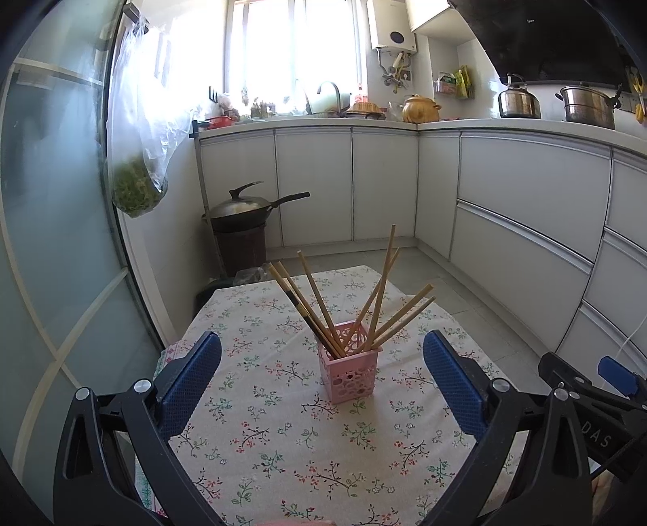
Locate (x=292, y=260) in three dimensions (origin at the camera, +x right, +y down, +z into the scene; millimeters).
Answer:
(-178, -25, 1424)

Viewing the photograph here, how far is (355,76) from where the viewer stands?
1537 mm

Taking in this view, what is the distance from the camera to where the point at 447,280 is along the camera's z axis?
45.53 inches

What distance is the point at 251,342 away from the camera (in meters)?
0.47

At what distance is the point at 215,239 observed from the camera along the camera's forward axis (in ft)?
3.43

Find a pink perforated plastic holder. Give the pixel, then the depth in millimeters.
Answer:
(348, 371), 307 millimeters

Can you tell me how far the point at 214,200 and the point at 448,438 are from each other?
1.34m

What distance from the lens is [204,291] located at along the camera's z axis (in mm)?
1005

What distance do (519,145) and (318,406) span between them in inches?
37.32

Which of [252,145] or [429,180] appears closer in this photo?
[252,145]

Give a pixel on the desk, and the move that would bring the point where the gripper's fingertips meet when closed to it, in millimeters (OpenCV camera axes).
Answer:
[282, 425], offset (-59, 194, 169)

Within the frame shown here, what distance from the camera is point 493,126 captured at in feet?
2.16

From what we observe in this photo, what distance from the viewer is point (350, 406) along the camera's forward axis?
33.0cm

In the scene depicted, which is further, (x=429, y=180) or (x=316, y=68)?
(x=316, y=68)

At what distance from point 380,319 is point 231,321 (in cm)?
32.7

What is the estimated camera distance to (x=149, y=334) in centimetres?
42.9

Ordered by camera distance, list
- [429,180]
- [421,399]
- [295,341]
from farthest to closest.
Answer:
[429,180]
[295,341]
[421,399]

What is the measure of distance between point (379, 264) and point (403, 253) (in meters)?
0.23

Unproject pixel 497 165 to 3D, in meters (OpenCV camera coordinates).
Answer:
(0.653, -0.370, 0.712)
